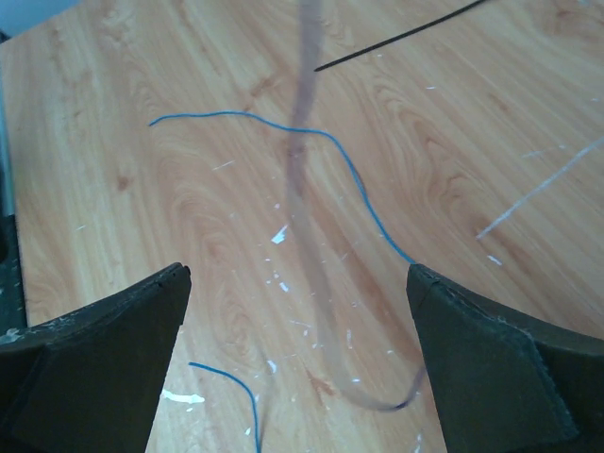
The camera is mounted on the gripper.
(1) how much do we shift the wrist sideways to center the fingers on the black strip near [401, 35]
A) 0.108 m right
B) 0.108 m left
Solution: A
(2) How much do the fingers need to go left or right to get in line with the thin white scrap near [598, 142]?
A) 0.234 m left
B) 0.234 m right
Solution: B
(3) Estimate how much forward motion is left before the fingertips draw even with the thin white scrap near [598, 142].
A) 0.057 m
B) 0.231 m
C) 0.145 m
D) 0.091 m
Solution: C
(4) How far does the hand need to go straight ahead to be even with the black strip near [401, 35]?
A) 0.193 m
B) 0.297 m
Solution: B
